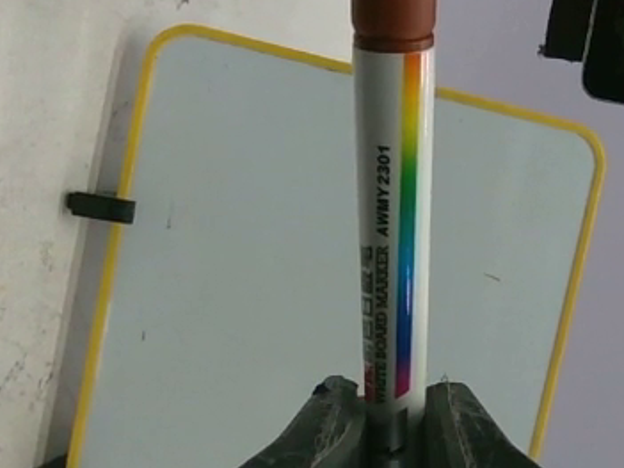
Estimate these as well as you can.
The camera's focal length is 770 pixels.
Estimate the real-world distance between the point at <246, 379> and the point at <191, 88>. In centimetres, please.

approx 17cm

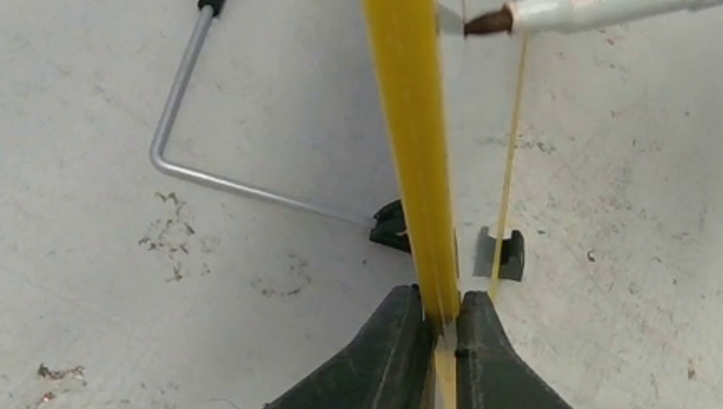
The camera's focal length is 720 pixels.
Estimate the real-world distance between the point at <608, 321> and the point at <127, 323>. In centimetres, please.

approx 22cm

